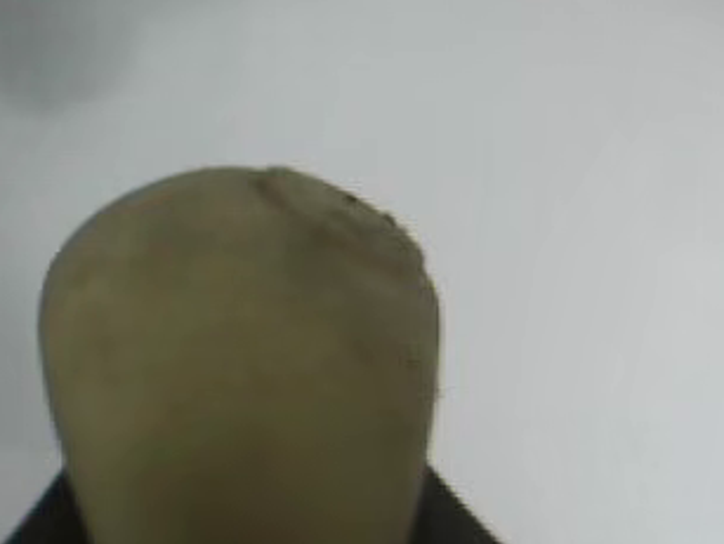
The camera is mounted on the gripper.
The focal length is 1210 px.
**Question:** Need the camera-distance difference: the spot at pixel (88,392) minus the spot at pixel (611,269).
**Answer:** -19.6 cm

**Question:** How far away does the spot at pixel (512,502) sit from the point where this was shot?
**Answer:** 30.8 cm

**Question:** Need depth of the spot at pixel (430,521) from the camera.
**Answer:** 9.7 cm

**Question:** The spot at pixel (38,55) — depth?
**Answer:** 27.7 cm

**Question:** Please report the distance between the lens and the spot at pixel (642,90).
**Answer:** 27.6 cm

